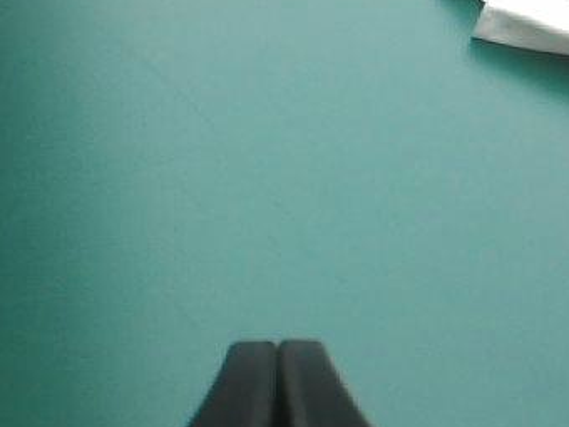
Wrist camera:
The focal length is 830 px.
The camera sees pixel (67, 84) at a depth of 52 centimeters.
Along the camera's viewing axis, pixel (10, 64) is 52 centimeters out.
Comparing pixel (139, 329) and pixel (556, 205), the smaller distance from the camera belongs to pixel (139, 329).
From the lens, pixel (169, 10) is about 57 centimeters away.
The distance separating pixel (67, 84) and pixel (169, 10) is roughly 9 centimeters.
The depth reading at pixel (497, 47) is 58 centimeters.
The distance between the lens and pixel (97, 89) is 52 centimeters.
